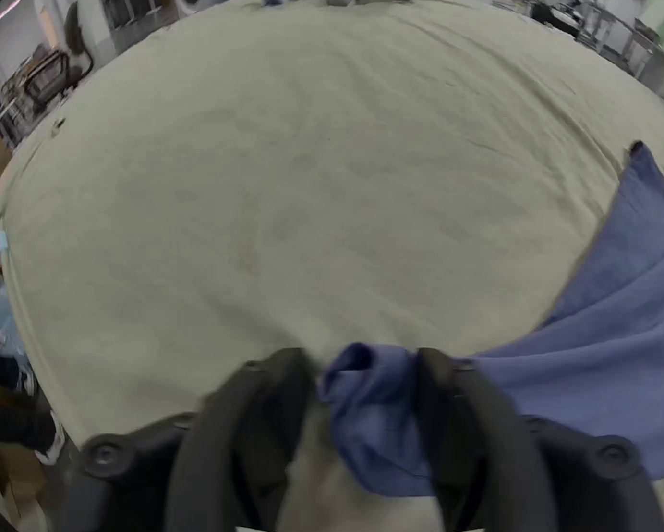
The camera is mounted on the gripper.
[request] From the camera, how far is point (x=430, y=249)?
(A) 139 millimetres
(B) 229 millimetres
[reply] A
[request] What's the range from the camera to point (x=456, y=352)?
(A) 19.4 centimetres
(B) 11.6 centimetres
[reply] B
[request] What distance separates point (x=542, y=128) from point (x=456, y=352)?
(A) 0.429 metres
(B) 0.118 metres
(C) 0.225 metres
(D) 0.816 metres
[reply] C
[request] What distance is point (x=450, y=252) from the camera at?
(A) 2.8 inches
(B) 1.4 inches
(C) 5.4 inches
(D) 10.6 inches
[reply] C
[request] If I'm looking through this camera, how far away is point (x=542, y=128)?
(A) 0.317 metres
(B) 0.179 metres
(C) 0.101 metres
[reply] B
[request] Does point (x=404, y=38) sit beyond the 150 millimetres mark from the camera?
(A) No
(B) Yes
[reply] B
